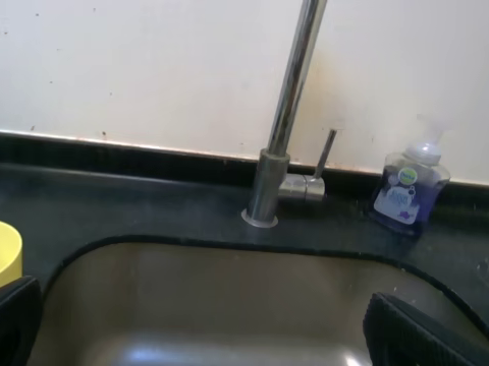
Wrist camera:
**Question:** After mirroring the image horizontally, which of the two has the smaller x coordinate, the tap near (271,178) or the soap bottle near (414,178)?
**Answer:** The soap bottle

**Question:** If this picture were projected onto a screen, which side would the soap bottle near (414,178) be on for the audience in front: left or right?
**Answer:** Right

